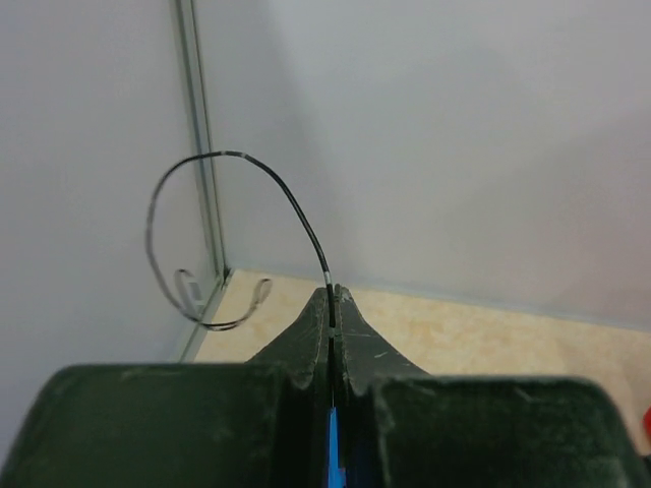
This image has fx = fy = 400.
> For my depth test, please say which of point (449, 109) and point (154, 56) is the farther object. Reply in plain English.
Point (449, 109) is more distant.
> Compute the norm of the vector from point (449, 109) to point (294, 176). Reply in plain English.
30.3cm or so.
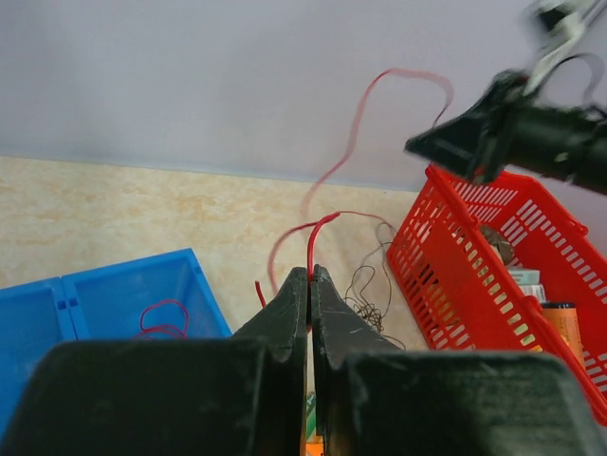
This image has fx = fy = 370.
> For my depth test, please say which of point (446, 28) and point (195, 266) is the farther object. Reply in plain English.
Point (446, 28) is more distant.
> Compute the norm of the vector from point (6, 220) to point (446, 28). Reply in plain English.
82.2cm or so.
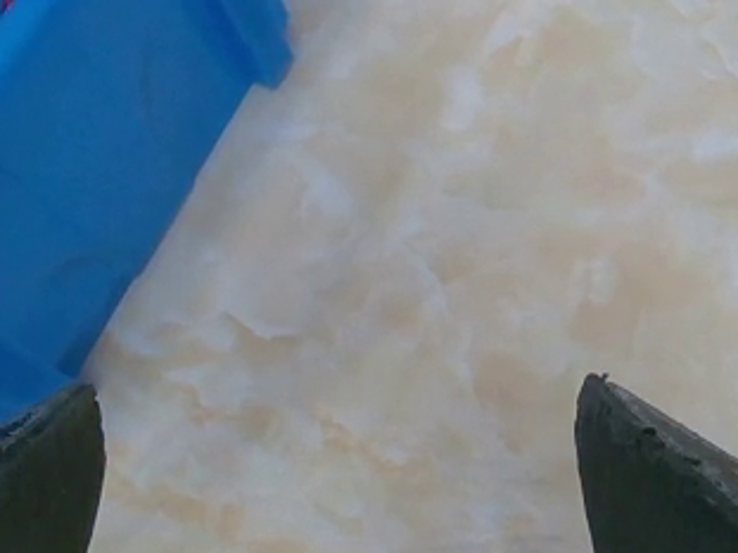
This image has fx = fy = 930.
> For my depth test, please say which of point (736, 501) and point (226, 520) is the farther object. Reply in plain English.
Point (226, 520) is more distant.
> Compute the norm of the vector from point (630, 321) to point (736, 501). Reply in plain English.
18.8cm or so.
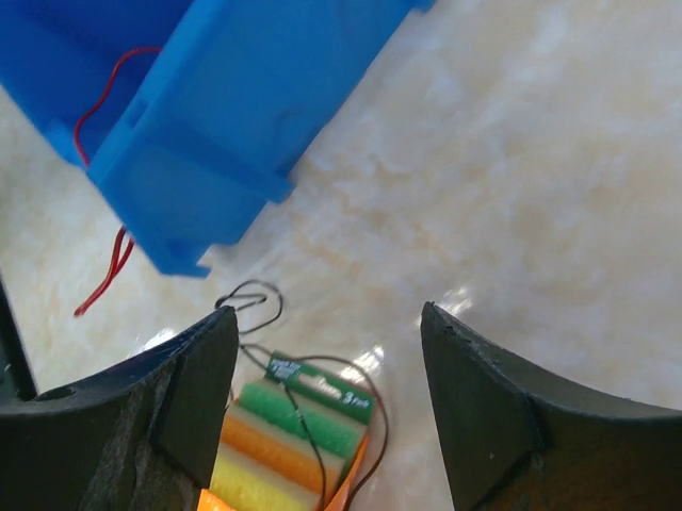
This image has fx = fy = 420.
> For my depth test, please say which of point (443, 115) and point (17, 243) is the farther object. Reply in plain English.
Point (17, 243) is more distant.
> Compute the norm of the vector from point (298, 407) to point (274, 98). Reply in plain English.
15.7cm or so.
